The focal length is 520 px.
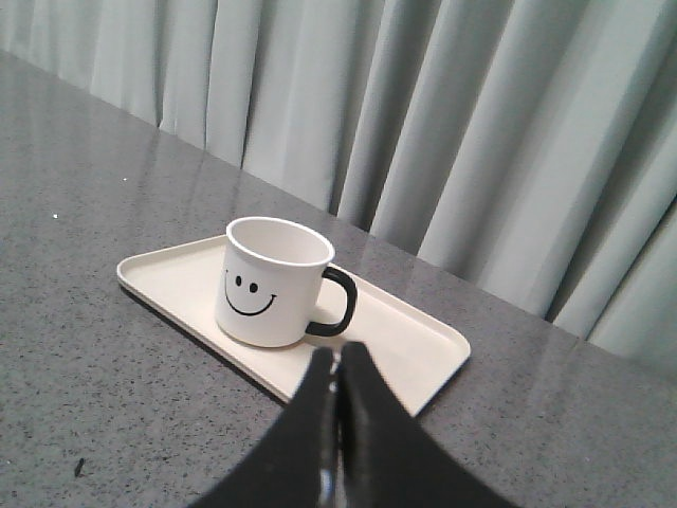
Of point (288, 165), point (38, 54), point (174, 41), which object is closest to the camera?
point (288, 165)

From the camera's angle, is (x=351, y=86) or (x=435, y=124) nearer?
(x=435, y=124)

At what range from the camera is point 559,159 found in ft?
2.034

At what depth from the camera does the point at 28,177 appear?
2.159 feet

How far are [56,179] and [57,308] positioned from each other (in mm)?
304

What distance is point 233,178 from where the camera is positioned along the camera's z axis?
2.787 feet

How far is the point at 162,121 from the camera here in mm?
1000

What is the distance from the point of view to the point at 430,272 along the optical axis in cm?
70.1

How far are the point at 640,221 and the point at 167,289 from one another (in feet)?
1.658

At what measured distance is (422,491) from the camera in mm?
62

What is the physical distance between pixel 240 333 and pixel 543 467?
0.262m

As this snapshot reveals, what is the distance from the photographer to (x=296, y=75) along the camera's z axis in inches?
31.03

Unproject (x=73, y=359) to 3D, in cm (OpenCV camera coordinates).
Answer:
(-19.2, 8.6, 38.6)

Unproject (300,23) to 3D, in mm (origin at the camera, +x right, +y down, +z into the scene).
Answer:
(-51, -327, 787)

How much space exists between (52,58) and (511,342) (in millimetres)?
1092

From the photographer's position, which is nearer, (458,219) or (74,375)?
(74,375)

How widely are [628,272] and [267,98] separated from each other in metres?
0.582

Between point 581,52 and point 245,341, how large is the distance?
1.616 ft

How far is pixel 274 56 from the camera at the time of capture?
2.734 ft

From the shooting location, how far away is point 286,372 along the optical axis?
0.427 m

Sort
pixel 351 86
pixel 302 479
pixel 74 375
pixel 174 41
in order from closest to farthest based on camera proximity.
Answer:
pixel 302 479, pixel 74 375, pixel 351 86, pixel 174 41

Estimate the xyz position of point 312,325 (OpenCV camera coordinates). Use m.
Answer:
(-0.020, 0.074, 0.462)

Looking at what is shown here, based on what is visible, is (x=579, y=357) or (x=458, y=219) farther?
(x=458, y=219)
